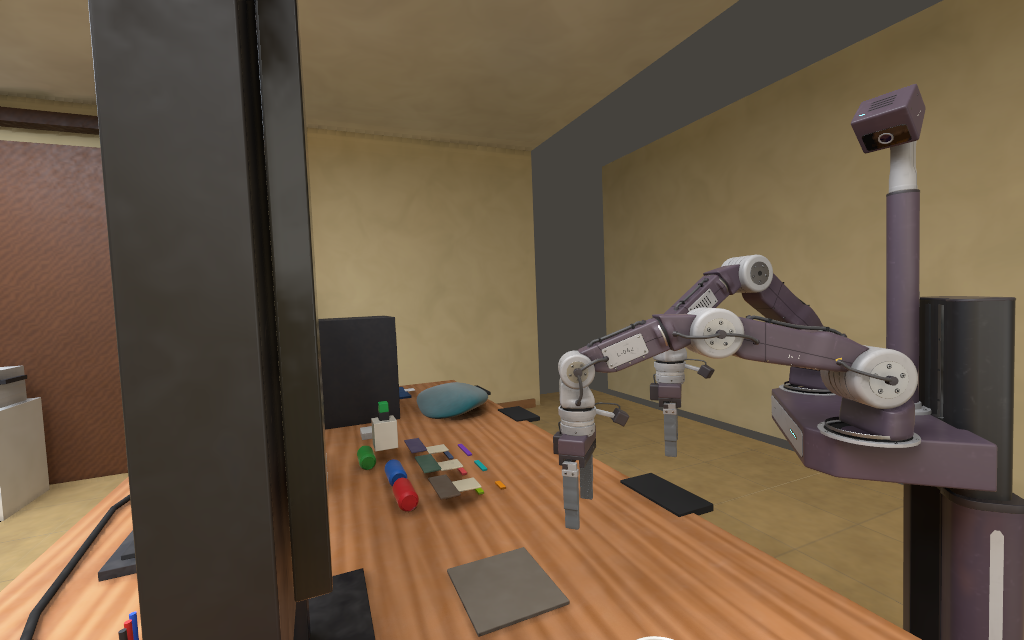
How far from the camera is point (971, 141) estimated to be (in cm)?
260.8

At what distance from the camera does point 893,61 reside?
293.1 cm

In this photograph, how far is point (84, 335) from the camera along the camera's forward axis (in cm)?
346.8

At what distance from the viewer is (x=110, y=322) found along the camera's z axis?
11.578 feet

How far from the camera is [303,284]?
32.7cm

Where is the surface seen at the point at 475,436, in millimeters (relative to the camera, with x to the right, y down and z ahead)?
(-152, 486, 1845)

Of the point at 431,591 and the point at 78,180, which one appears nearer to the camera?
the point at 431,591

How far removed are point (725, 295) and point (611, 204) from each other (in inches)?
197.99

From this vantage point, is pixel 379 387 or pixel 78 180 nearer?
pixel 379 387

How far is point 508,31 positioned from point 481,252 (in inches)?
95.29

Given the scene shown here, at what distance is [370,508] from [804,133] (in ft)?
13.241

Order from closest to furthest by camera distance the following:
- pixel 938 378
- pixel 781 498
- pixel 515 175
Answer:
pixel 938 378 < pixel 781 498 < pixel 515 175

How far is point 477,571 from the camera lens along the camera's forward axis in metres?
0.919

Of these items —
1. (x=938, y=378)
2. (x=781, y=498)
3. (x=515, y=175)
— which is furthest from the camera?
(x=515, y=175)

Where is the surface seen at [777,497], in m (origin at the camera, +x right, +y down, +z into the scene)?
(1.646, 1.101, 2.745)

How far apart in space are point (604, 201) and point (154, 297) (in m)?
6.051

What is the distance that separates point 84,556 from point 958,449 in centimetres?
181.5

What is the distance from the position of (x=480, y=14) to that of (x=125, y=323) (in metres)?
3.022

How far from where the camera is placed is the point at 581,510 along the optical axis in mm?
1177

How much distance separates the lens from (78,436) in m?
3.472

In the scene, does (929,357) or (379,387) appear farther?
(379,387)

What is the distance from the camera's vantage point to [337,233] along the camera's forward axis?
4364 mm

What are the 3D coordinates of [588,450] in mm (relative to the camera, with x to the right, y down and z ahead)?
(140, 238, 809)
